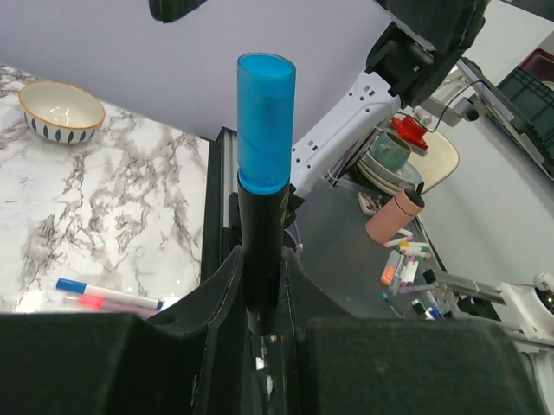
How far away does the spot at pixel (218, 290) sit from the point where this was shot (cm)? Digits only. 9.4
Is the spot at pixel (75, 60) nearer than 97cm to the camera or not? Yes
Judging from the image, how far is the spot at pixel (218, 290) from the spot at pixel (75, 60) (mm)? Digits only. 721
